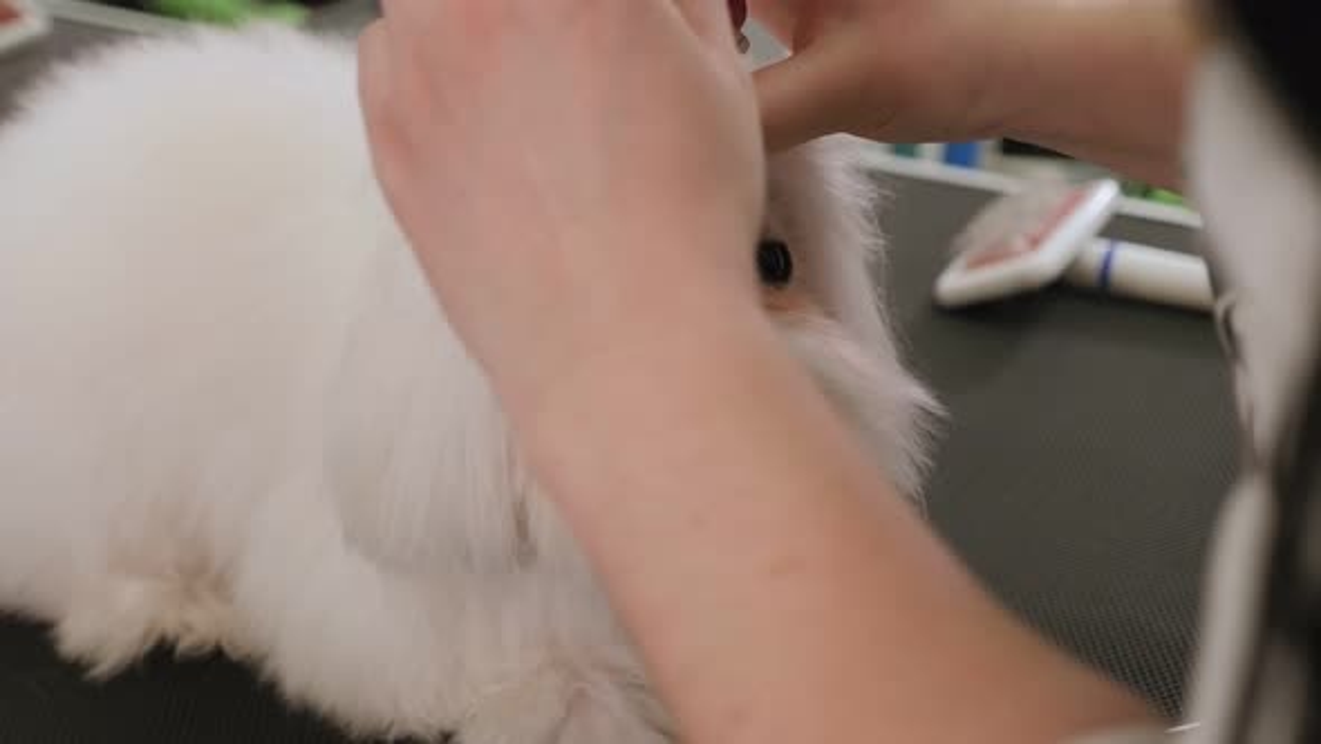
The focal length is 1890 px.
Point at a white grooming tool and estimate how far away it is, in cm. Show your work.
Location: (1064, 252)
Edges: (954, 243), (1205, 265)
Apparent size = sqrt((1205 - 954)^2 + (265 - 243)^2) = 252 px
Physical size: about 9.0 cm
Distance from the camera = focal length * physical size / apparent size = 1890 * 9.0 / 252 = 67.5 cm
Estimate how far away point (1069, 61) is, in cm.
44.5
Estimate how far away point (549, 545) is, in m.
0.41
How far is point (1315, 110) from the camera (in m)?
0.23
